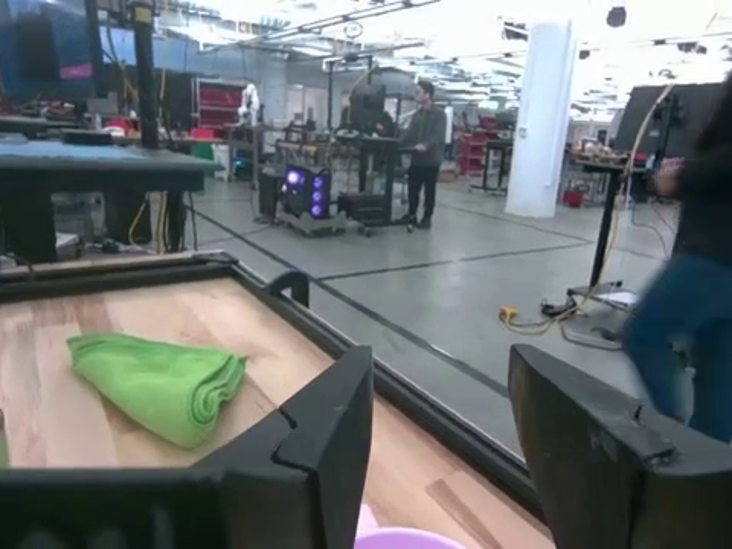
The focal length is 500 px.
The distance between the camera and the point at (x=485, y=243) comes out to 15.9 feet.
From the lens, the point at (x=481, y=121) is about 19.0 feet away.
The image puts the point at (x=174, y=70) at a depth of 16.2 feet.
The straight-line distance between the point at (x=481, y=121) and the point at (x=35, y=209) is 18.0 feet.
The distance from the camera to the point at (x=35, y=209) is 3.2 feet.
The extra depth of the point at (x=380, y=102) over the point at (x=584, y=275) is 2.6 feet.
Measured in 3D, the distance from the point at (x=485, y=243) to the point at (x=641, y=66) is 7.7 feet.
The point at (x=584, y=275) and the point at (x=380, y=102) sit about 8.1 feet from each other.
